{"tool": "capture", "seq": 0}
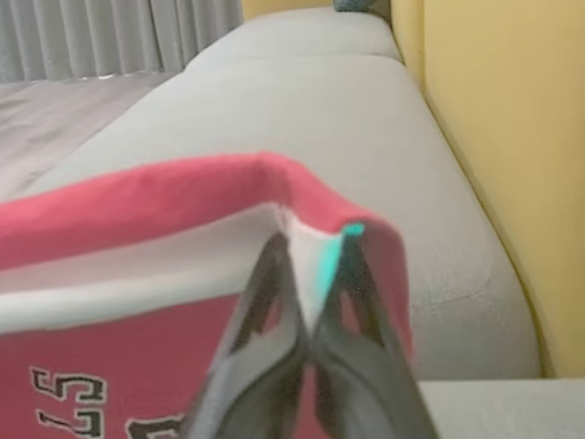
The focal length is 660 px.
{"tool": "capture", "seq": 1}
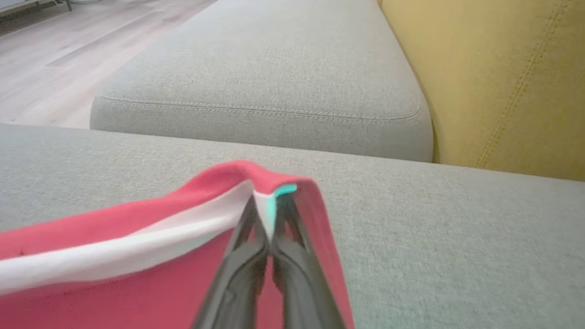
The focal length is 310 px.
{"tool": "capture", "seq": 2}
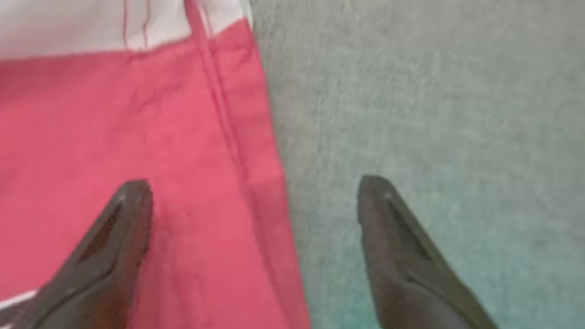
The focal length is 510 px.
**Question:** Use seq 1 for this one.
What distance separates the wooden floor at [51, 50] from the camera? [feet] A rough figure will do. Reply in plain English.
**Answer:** It's about 6 feet away.

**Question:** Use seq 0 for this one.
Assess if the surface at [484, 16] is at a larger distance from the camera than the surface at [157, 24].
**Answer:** no

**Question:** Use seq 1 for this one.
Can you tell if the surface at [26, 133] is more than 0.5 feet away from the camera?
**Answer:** yes

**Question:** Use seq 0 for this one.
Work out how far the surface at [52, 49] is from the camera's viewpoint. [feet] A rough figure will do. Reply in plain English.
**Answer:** Roughly 12 feet from the viewpoint.

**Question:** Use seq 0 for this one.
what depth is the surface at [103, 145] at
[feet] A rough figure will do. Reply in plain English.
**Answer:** It's about 3 feet away.

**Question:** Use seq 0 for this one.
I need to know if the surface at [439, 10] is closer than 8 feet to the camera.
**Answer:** yes

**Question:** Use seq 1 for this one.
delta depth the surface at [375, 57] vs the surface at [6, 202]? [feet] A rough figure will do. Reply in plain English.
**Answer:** I'd say 1 foot.

